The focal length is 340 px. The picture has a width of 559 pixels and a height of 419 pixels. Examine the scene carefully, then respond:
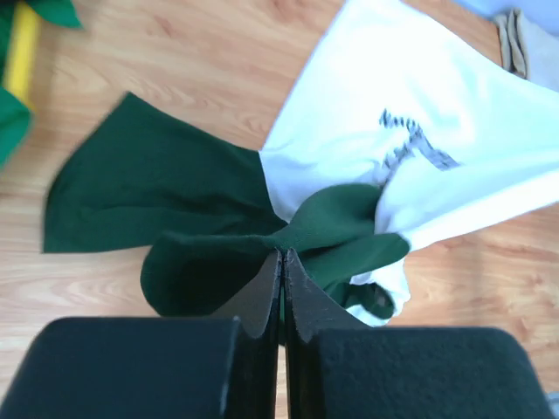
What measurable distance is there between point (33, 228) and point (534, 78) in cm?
83.2

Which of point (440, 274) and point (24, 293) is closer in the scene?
point (24, 293)

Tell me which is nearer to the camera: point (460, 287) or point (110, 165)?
point (110, 165)

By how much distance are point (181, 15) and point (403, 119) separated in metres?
0.34

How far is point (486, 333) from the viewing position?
0.03m

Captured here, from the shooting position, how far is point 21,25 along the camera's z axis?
0.27 meters

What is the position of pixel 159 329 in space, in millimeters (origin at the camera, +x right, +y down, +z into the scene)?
(-12, 12, 33)

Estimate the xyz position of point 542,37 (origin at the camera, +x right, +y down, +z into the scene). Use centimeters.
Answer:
(53.1, -35.9, 69.5)

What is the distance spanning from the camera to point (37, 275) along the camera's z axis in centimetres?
30.6

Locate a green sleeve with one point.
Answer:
(345,218)

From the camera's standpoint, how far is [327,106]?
1.538 feet

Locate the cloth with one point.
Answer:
(323,220)

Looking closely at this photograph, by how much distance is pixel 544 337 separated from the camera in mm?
630

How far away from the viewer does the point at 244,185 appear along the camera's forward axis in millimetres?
397

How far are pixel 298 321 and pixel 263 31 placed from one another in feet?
1.47

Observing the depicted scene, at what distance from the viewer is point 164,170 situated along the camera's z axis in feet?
1.18

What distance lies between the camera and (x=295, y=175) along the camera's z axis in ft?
1.39

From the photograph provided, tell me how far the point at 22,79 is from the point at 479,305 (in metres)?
0.66

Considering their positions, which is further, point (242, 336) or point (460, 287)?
point (460, 287)
